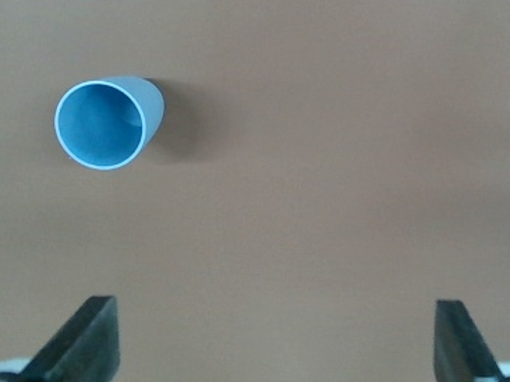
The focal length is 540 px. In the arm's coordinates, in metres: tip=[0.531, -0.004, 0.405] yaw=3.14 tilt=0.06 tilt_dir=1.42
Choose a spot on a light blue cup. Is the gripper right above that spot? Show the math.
Light blue cup: at (107, 117)
Going straight down, the gripper lands at: (306, 106)
Offset right in the image ≈ -0.197 m
Offset up in the image ≈ -0.004 m
Image right, in the arm's axes = (cos(yaw), sin(yaw)) = (cos(3.14), sin(3.14)) = (-1.000, 0.002)
Image up, in the arm's axes = (-sin(yaw), cos(yaw)) = (-0.002, -1.000)
Move = offset right × image right + offset up × image up = -0.197 × (-1.000, 0.002) + (-0.004) × (-0.002, -1.000) = (0.197, 0.004) m
Goal = tip + move = (0.531, -0.004) + (0.197, 0.004) = (0.728, 0.000) m
Distance to move = √(0.197² + 0.004²) = 0.197 m
Lined up (within 0.02 m)? 0.197 ≥ 0.02, so no
